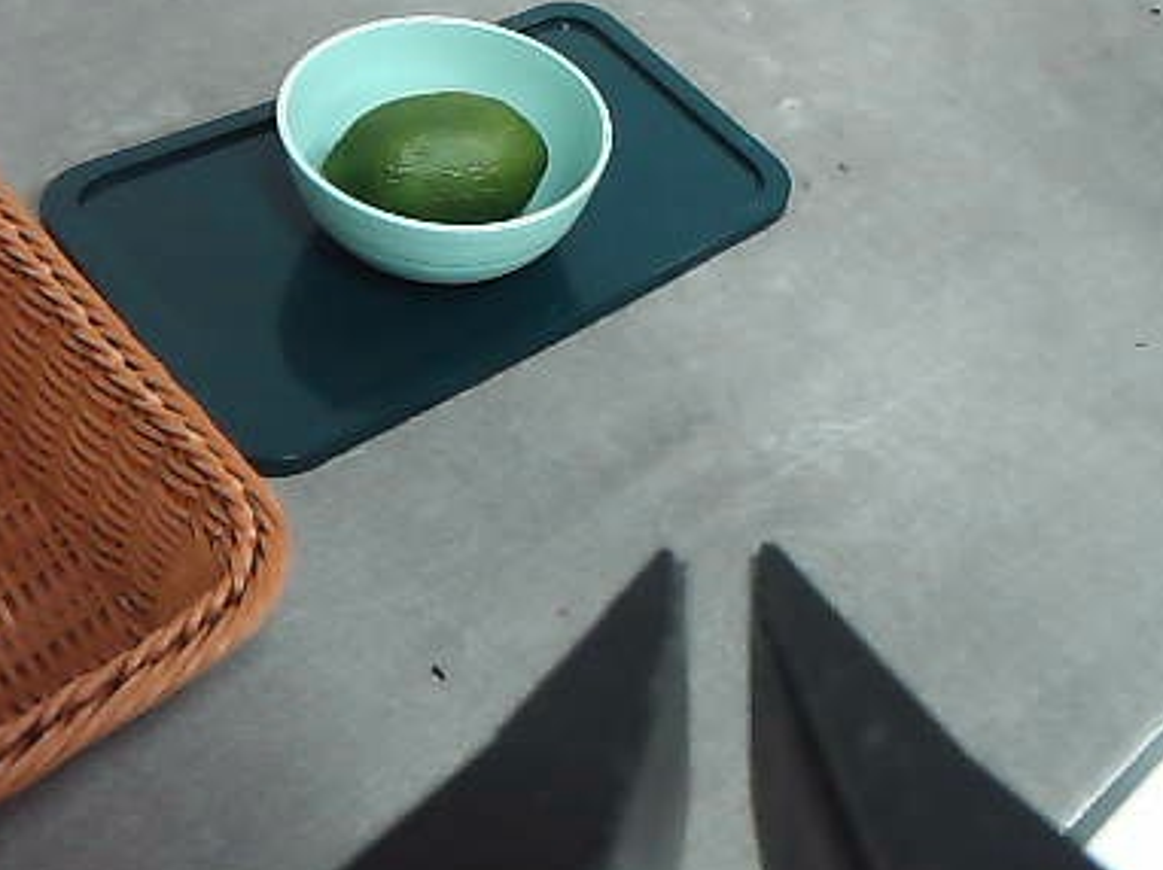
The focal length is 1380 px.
In terms of depth, which comes first from the camera: the wicker basket @ (77, 552) or the dark tray @ (309, 348)?
Answer:
wicker basket
Could you tell me the width of the green avocado @ (430, 156)? [cm] Number only.
Answer:
7.4
Measure the wicker basket @ (77, 552) to the green avocado @ (430, 156), straight line. [cm] Number only.
Answer:
17.9
